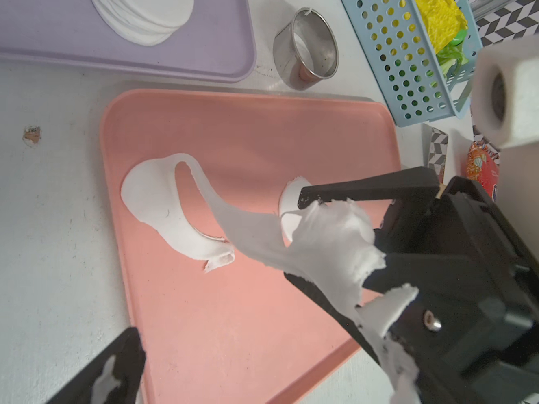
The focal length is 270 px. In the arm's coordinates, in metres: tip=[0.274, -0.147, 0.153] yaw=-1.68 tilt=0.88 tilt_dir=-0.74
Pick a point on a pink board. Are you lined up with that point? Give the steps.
Pink board: at (241, 342)
Going straight down, the gripper lands at: (137, 274)
Offset right in the image ≈ 0.095 m
Offset up in the image ≈ -0.062 m
Image right, in the arm's axes = (cos(yaw), sin(yaw)) = (cos(-1.68), sin(-1.68)) = (-0.109, -0.994)
Image up, in the arm's axes = (-sin(yaw), cos(yaw)) = (0.994, -0.109)
Move = offset right · image right + offset up · image up = 0.095 · (-0.109, -0.994) + (-0.062) · (0.994, -0.109) = (-0.072, -0.088) m
Target = tip + move = (0.274, -0.147) + (-0.072, -0.088) = (0.202, -0.235) m
Distance to move = √((-0.072)² + (-0.088)²) = 0.114 m
Lined up (within 0.02 m)? 0.114 ≥ 0.02, so no
